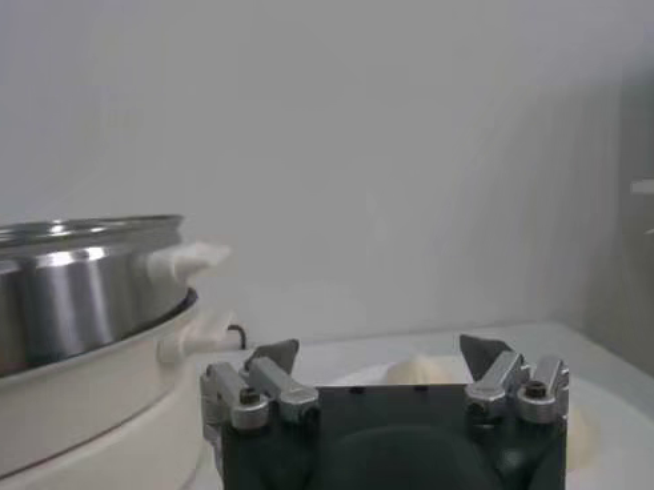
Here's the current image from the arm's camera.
<question>Can you tell how far the spot at pixel (228, 342) is from the camera?</question>
<answer>67.8 centimeters</answer>
<question>Which sits further from the lens, the spot at pixel (165, 189) or the spot at pixel (629, 369)?</question>
<answer>the spot at pixel (165, 189)</answer>
<question>Checking: how far is the spot at pixel (263, 302) from my camera right now?</question>
<answer>67.6 centimeters</answer>
<question>Based on this photo, what's the distance between the spot at pixel (241, 325) and the spot at pixel (629, 369)?</question>
<answer>52.3 centimeters</answer>
<question>Estimate the camera's range to the spot at pixel (492, 139).</question>
<answer>65.6 centimeters</answer>
<question>Give me the range from the camera to the spot at pixel (241, 325).</question>
<answer>67.8 centimeters</answer>
<question>What's the range from the camera to the spot at pixel (446, 73)?</question>
<answer>64.2 centimeters</answer>
